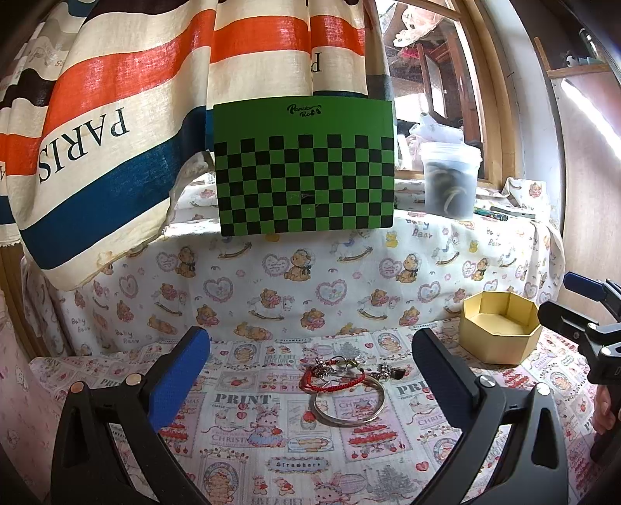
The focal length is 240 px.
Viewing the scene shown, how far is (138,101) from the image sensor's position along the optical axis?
17.5cm

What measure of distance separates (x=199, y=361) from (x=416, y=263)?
259 mm

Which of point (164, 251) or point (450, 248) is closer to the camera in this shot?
point (164, 251)

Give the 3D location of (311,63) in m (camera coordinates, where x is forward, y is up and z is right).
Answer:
(0.264, 0.288, 0.003)

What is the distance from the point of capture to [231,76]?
24.4cm

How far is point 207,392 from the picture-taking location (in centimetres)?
19.2

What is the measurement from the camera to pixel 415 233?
0.854ft

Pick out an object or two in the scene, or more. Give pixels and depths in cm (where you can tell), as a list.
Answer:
- green checkered box (305, 166): 20.5 cm
- braided red cord bracelet (329, 378)
- printed cloth (248, 447): 13.9 cm
- smooth silver bangle (347, 407)

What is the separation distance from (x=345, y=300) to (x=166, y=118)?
1.013 feet

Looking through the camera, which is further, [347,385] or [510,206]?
[510,206]

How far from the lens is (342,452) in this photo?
0.447 feet

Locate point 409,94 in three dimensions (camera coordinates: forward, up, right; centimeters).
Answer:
(110.1, 100.3, 61.4)

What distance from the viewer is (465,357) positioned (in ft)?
0.719

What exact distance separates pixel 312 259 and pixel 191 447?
22.3cm

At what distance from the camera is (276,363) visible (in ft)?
0.790

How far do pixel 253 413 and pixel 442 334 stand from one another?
24.8cm

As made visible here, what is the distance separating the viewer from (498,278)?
0.294m

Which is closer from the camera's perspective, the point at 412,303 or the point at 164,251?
the point at 164,251
